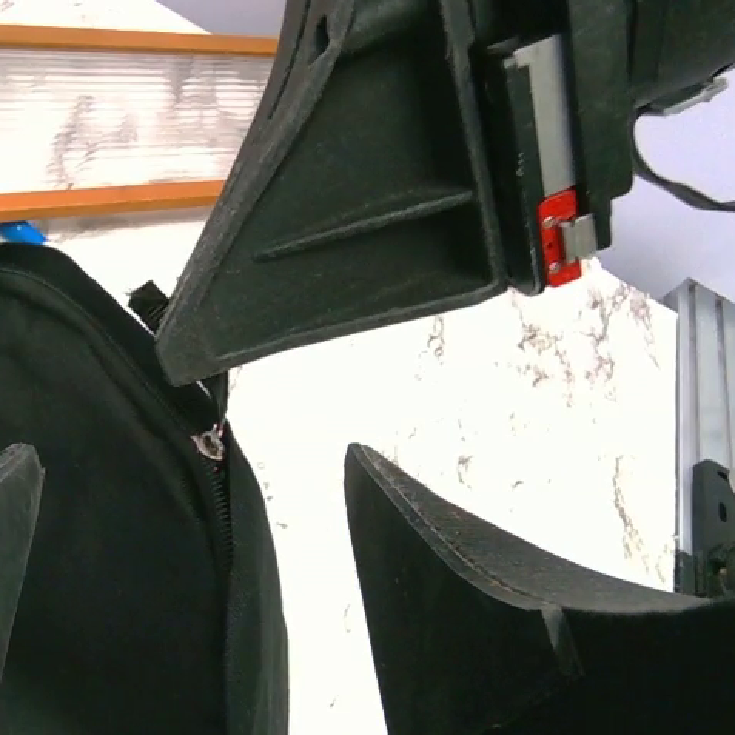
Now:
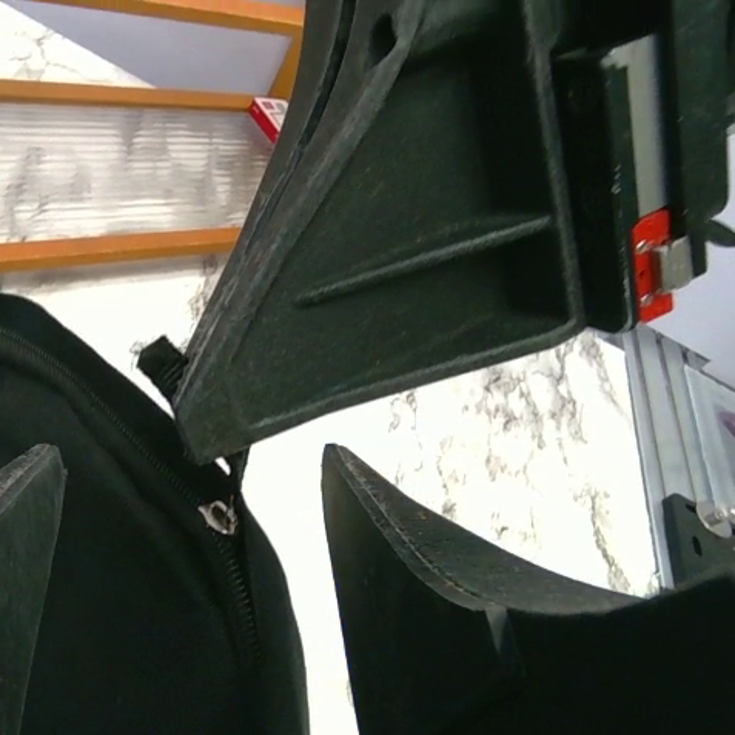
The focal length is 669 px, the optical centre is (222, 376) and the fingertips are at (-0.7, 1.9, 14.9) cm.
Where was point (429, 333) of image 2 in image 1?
[376, 287]
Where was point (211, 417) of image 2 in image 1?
[184, 349]
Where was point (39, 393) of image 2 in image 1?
[62, 332]
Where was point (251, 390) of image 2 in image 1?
[217, 329]
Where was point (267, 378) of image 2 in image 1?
[231, 319]
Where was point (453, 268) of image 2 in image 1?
[399, 232]
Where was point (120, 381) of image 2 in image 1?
[133, 325]
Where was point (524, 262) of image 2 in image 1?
[463, 227]
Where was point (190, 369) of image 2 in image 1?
[169, 309]
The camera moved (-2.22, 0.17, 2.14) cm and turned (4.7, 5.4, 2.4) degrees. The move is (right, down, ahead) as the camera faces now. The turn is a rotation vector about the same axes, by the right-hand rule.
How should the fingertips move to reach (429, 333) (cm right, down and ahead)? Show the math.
Same point in image 1: (376, 287)
Lens distortion: small
With the camera's turn undone = (376, 287) rotated by (-4.7, -5.4, -2.4) degrees = (307, 339)
Shift in x = 307 - 429 = -122 px
Pixels from centre = 307 - 222 = 85 px
Depth = (focal length * move right - pixels from centre * move ahead) / shift = (669 * (-2.22) - 85 * 2.14) / (-122) = (-1485.18 - 181.9) / (-122) = -1667.08 / (-122) = 13.7 cm
Right of the camera = (x - centre x) * depth / focal length = (429 - 222) * 13.7 / 669 = 4.2 cm
Down from the camera = (y - centre y) * depth / focal length = (333 - 376) * 13.7 / 669 = -0.9 cm
Offset = (right, down, depth) - fingertips = (4.2, -0.9, 13.7) - (-0.7, 1.9, 14.9) = (4.9, -2.8, -1.2) cm
Between the fingers? no
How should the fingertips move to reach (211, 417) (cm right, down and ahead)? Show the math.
Same point in image 1: (184, 349)
Lens distortion: small
With the camera's turn undone = (184, 349) rotated by (-4.7, -5.4, -2.4) degrees = (120, 407)
Shift in x = 120 - 211 = -91 px
Pixels from centre = 120 - 222 = -102 px
Depth = (focal length * move right - pixels from centre * move ahead) / shift = (669 * (-2.22) - (-102) * 2.14) / (-91) = (-1485.18 - (-218.28)) / (-91) = -1266.9 / (-91) = 13.9 cm
Right of the camera = (x - centre x) * depth / focal length = (211 - 222) * 13.9 / 669 = -0.2 cm
Down from the camera = (y - centre y) * depth / focal length = (417 - 376) * 13.9 / 669 = 0.9 cm
Offset = (right, down, depth) - fingertips = (-0.2, 0.9, 13.9) - (-0.7, 1.9, 14.9) = (0.5, -1.0, -1.0) cm
Between the fingers? maybe
